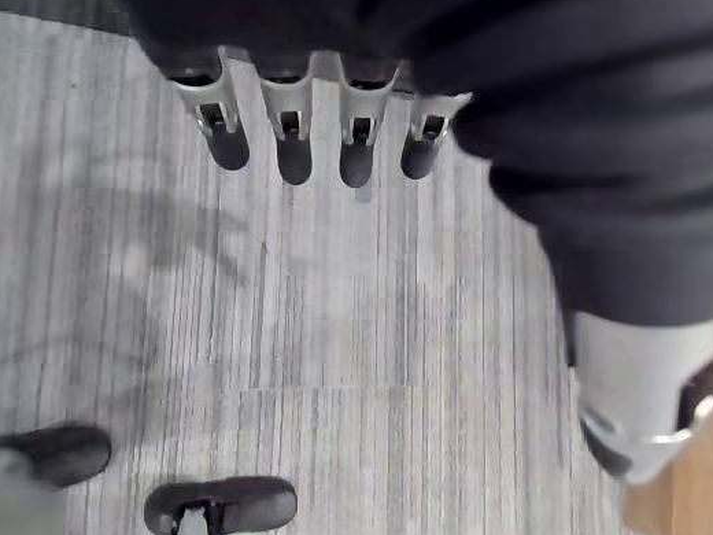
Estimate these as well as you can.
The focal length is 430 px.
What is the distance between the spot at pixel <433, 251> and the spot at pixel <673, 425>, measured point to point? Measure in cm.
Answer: 61 centimeters
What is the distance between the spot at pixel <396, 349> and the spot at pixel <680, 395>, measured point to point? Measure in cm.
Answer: 58 centimeters
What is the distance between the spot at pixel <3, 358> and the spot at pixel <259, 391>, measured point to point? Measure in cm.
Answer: 31 centimeters
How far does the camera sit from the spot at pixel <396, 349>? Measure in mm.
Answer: 653 millimeters
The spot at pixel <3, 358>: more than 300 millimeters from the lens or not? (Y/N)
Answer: Y
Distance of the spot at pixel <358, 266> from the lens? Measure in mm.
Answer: 647 millimeters
